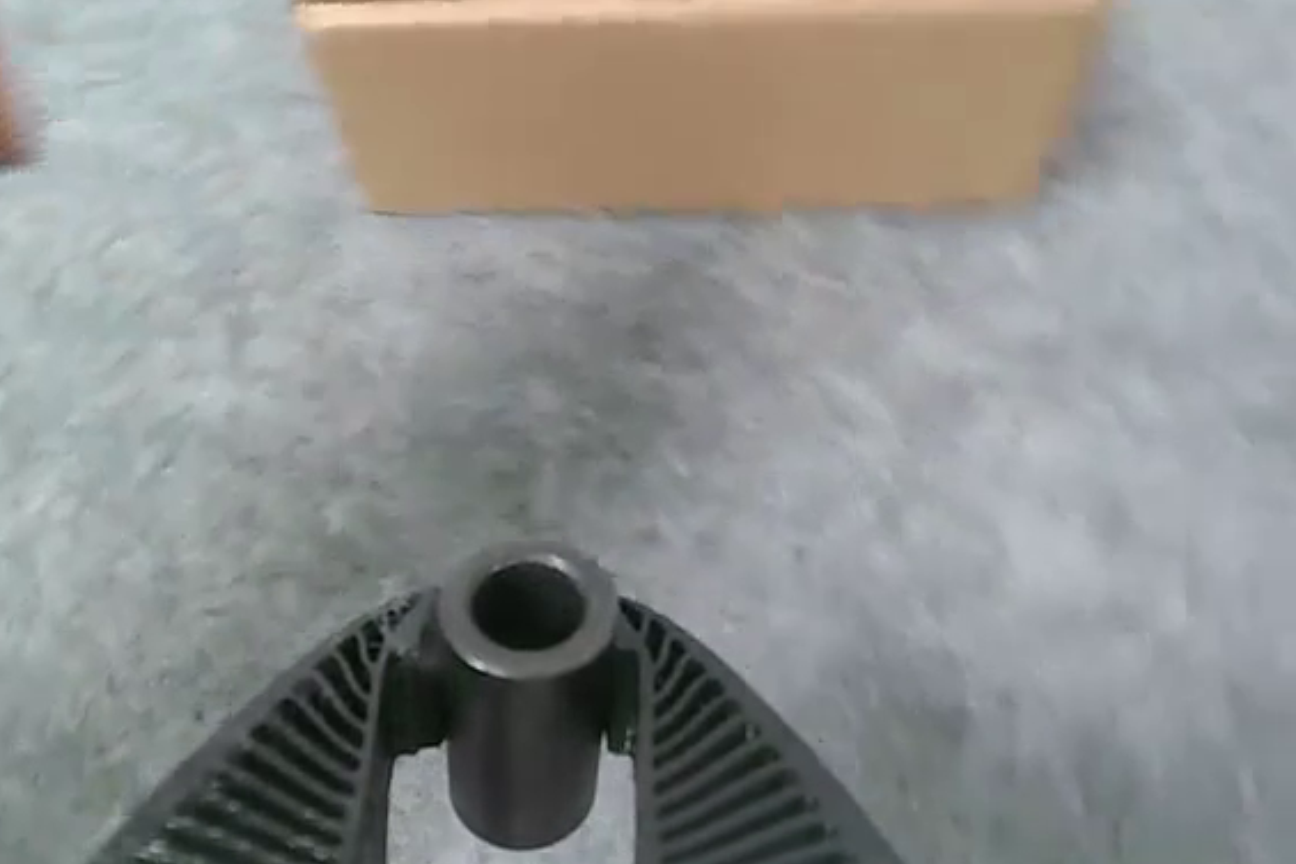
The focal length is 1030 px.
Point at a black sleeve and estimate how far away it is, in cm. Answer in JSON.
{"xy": [524, 690], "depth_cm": 11.1}
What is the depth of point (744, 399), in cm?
26.5
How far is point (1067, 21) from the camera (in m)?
0.23
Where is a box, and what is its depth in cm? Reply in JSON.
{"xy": [700, 97], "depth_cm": 26.0}
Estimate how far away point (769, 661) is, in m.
0.23
